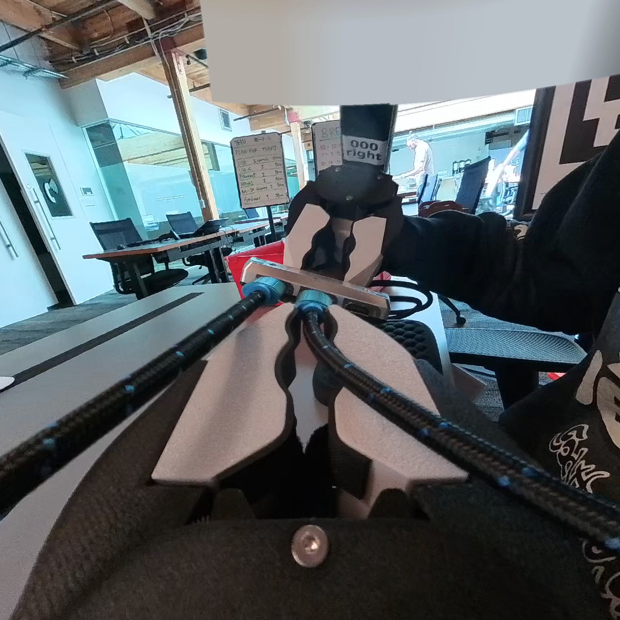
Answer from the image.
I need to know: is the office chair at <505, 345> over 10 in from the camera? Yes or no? Yes.
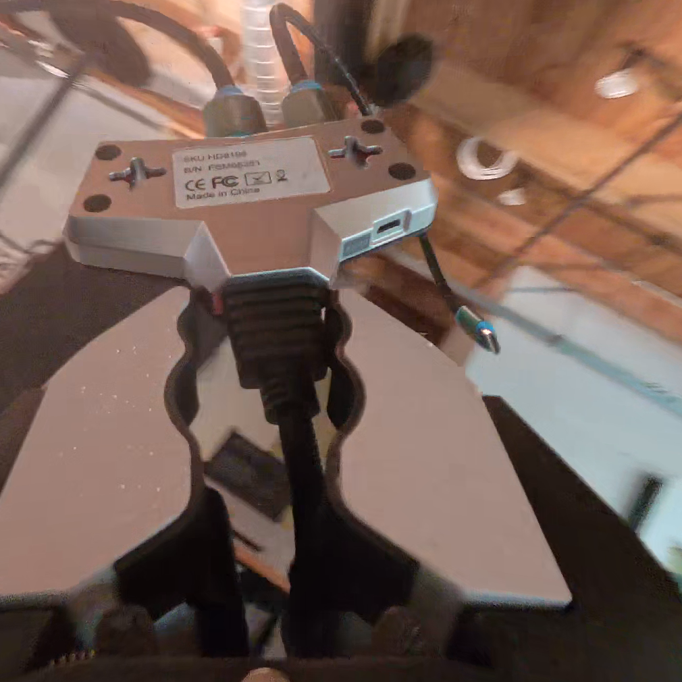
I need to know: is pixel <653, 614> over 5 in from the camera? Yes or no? No.
